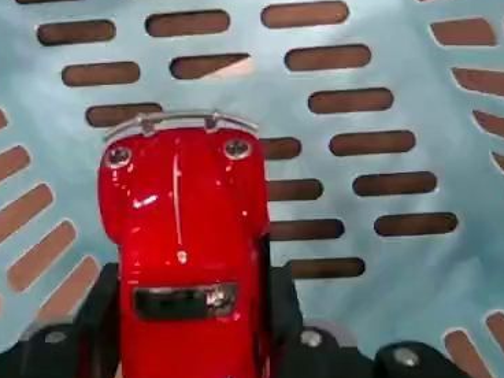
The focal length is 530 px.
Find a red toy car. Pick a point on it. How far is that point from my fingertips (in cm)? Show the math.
Where the fingertips would meet: pixel (200, 292), depth ≈ 15.6 cm
Red toy car: pixel (181, 191), depth ≈ 13.0 cm
Ahead = object depth - fingertip depth = 13.0 - 15.6 = -2.6 cm
Right of the fingertips ≈ -0.3 cm
Down from the fingertips ≈ -3.3 cm
Distance = √(ahead² + right² + down²) = √((-2.6)² + (-0.3)² + (-3.3)²) = 4.2 cm
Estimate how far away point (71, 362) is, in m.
0.10
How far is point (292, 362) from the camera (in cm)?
9.8
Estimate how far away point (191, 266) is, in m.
0.12
